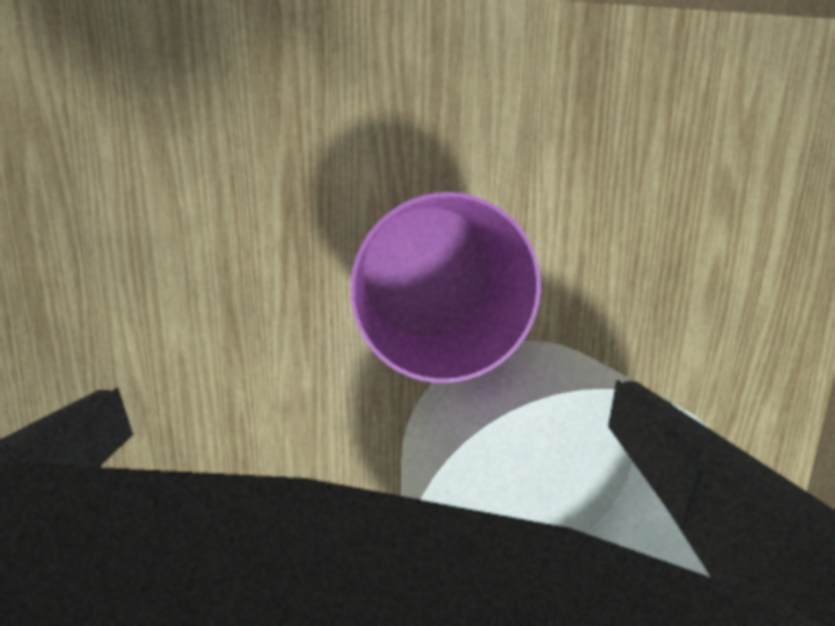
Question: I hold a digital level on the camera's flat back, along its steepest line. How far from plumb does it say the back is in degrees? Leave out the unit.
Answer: 77

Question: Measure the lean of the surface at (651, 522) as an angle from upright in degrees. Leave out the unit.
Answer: 2

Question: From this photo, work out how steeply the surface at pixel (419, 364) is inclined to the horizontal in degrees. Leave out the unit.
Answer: 89

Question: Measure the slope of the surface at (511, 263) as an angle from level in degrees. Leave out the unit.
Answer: 89

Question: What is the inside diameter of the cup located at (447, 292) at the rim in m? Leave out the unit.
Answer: 0.089

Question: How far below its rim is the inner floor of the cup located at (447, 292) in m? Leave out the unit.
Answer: 0.082

